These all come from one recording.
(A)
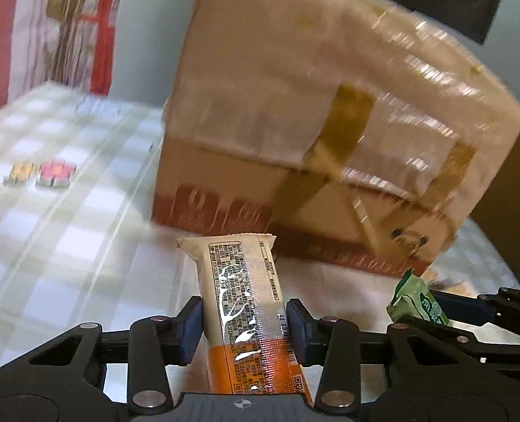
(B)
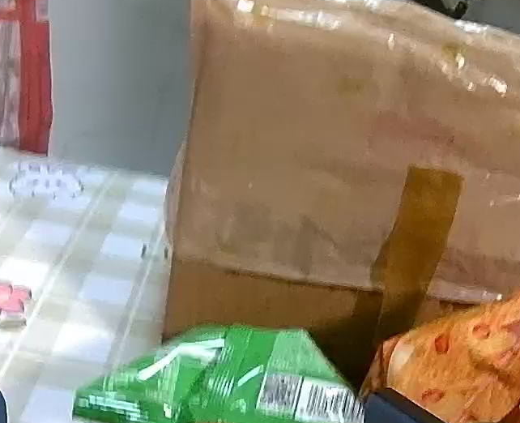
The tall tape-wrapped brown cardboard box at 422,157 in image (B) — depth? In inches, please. Roughly 11 inches.
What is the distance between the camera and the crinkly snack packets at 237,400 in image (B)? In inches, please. Roughly 10 inches.
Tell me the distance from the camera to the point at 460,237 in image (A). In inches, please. Roughly 19 inches.
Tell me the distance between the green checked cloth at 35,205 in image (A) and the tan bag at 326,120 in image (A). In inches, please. Roughly 10 inches.
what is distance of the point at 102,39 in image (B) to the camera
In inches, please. Roughly 49 inches.
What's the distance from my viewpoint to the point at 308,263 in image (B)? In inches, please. Roughly 12 inches.
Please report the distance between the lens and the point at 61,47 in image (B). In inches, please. Roughly 47 inches.
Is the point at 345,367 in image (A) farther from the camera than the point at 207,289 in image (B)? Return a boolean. False
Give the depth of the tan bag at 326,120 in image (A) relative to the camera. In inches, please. Roughly 8 inches.
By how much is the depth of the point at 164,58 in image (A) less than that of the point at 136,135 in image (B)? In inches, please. 12 inches.
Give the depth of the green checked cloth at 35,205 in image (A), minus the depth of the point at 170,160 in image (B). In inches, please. -51 inches.
